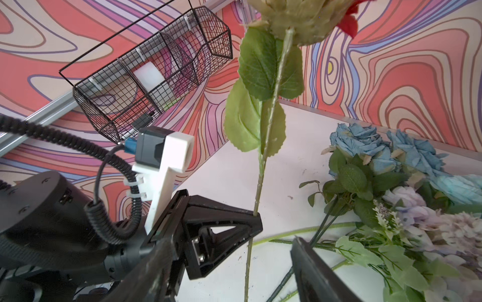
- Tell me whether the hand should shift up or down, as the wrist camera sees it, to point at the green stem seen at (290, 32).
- Up from the camera's view.
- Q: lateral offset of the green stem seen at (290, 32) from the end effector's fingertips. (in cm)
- Looks like 4.0 centimetres to the right.
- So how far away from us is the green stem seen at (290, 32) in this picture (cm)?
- I'd say 10.9 centimetres.
